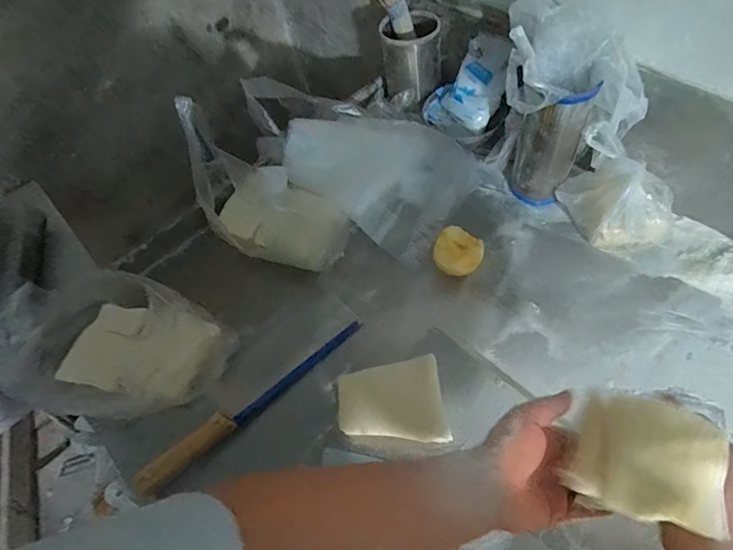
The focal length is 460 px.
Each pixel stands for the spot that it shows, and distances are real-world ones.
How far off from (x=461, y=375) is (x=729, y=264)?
0.408m

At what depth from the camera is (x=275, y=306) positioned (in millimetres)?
674

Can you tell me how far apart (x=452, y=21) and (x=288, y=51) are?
1.779 feet

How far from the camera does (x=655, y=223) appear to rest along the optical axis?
597mm

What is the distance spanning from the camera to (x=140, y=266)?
2.404 feet

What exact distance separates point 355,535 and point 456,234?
1.341 feet

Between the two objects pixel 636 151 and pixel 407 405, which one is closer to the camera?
pixel 407 405

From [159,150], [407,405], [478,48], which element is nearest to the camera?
[407,405]

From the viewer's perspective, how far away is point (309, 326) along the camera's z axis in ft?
2.126

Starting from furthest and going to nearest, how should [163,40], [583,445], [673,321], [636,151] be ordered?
[163,40] > [636,151] > [673,321] > [583,445]

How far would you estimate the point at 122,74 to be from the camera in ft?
3.183

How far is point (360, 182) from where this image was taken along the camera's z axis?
2.309 feet

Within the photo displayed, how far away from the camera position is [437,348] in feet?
1.872

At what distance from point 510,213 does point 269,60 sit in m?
0.757

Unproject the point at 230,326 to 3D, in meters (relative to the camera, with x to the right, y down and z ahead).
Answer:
(-0.192, 0.074, 0.667)

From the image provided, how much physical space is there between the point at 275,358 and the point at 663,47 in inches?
24.64

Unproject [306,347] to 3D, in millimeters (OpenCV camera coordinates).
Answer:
(-79, 98, 628)

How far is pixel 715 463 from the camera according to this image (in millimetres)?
296

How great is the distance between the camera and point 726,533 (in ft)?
0.924

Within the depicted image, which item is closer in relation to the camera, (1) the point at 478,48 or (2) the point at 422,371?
(2) the point at 422,371

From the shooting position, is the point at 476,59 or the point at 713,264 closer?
the point at 713,264

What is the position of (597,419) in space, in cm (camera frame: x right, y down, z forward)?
(19.0, 11.9, 36.0)

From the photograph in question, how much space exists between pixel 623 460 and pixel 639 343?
294mm
